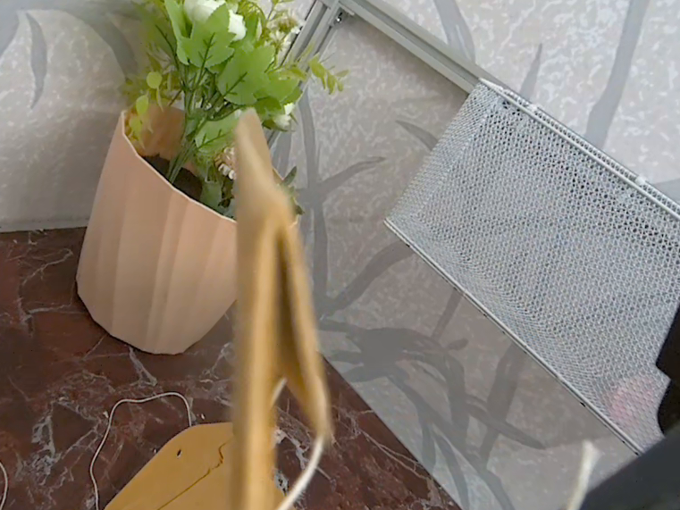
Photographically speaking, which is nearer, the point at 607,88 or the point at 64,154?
the point at 64,154

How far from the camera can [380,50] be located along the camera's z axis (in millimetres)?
816

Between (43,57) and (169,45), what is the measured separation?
0.140 m

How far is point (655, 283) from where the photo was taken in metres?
0.647

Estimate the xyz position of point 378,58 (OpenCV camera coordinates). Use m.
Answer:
(0.045, -0.248, 0.819)

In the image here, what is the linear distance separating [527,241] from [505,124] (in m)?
0.125

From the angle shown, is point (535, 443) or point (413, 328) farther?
point (413, 328)

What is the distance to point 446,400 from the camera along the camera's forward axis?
0.811 meters

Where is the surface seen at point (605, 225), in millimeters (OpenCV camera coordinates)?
(264, -29, 664)

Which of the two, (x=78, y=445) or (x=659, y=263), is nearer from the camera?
(x=78, y=445)

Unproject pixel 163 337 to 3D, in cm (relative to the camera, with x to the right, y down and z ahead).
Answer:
(-18.1, 7.8, 59.1)

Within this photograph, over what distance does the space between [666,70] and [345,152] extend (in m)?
0.376

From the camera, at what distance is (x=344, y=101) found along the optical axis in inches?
33.39

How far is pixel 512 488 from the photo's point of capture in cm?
78.1

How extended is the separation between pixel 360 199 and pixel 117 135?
39.6 centimetres

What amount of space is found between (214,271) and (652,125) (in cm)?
48.3

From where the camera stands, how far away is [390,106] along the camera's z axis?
0.819 m

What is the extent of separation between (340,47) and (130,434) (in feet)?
1.852

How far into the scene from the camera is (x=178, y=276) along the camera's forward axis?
0.540 meters

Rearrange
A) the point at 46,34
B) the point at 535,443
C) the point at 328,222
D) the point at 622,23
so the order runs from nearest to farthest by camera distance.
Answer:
the point at 46,34, the point at 622,23, the point at 535,443, the point at 328,222

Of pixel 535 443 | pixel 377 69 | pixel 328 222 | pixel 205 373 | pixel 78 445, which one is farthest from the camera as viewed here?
pixel 328 222

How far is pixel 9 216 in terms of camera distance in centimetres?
64.8

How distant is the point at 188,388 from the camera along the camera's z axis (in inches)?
23.80
